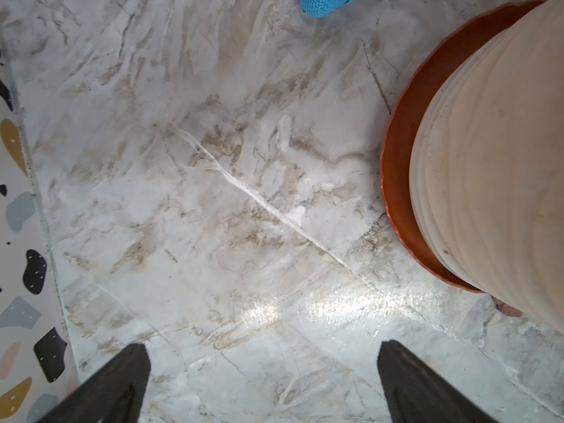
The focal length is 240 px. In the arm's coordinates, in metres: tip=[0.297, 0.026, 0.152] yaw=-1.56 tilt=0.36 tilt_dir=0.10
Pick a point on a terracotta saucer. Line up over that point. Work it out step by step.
Terracotta saucer: at (486, 25)
Going straight down, the gripper lands at: (269, 257)
Gap right in the picture ≈ 0.176 m
Gap up in the picture ≈ 0.186 m
Picture right, in the arm's axes = (cos(yaw), sin(yaw)) = (cos(-1.56), sin(-1.56)) = (0.011, -1.000)
Picture up, in the arm's axes = (-sin(yaw), cos(yaw)) = (1.000, 0.011)
Move = gap right · picture right + gap up · picture up = 0.176 · (0.011, -1.000) + 0.186 · (1.000, 0.011) = (0.188, -0.174) m
Goal = tip + move = (0.297, 0.026) + (0.188, -0.174) = (0.485, -0.148) m
Length of the move = √(0.188² + (-0.174)²) = 0.256 m
Lined up before moving (within 0.02 m)? 0.256 ≥ 0.02, so no
